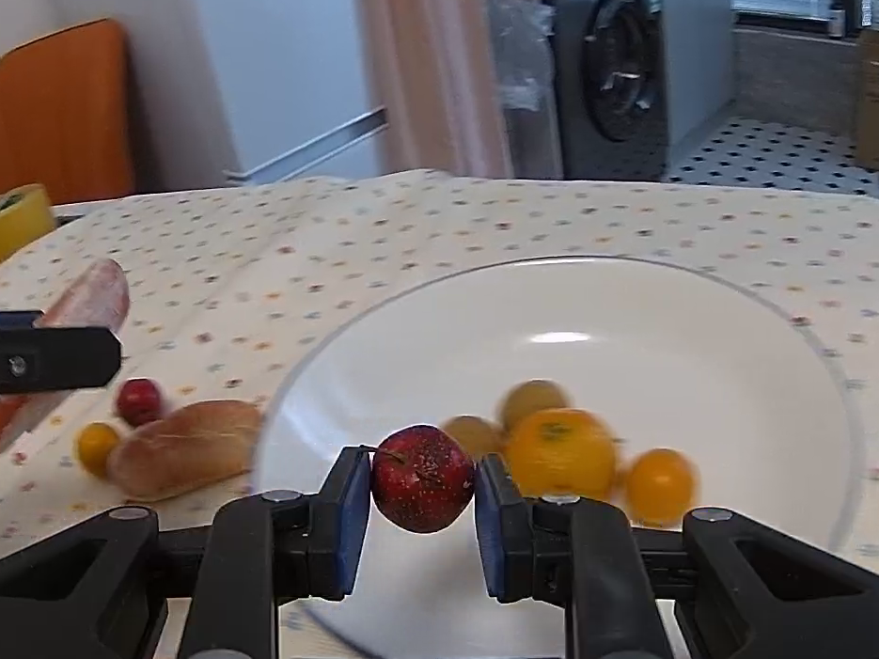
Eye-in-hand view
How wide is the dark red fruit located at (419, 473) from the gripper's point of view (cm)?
I'd say 2.1 cm.
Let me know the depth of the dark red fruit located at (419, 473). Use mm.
134 mm or so.
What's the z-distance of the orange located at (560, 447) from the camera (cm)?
I'd estimate 21.8 cm.
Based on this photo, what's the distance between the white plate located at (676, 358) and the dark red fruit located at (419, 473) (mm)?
They're about 175 mm apart.
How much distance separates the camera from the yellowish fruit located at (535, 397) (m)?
0.254 m, roughly.
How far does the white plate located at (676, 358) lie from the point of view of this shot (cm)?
Somewhere near 27.5 cm.
